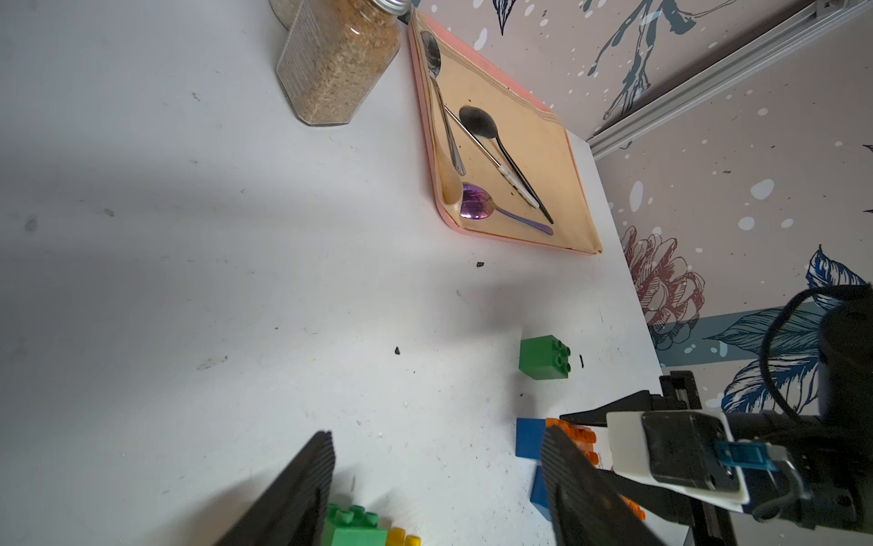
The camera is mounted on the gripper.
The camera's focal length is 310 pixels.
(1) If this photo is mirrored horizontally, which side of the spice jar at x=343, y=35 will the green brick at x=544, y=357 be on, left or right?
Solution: Left.
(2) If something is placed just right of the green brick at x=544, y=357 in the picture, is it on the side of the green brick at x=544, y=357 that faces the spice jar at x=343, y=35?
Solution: No.
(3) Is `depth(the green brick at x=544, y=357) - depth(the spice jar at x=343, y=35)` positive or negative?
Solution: Positive.
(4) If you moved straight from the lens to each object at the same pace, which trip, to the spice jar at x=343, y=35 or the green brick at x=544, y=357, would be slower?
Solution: The green brick.
